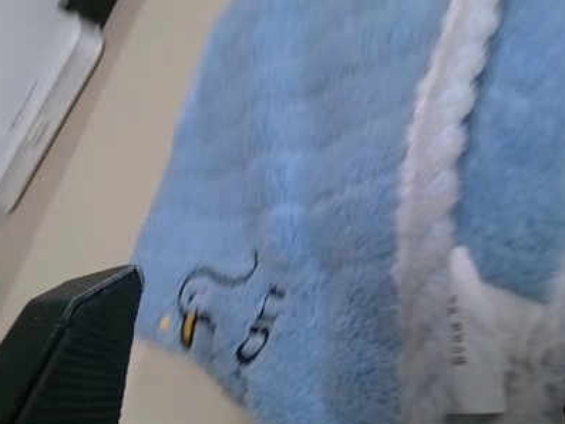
Q: Give the white label's coordinates in the camera frame, in centimeters, with axes x right, y down, z forward.
A: (2.6, 1.4, 7.6)
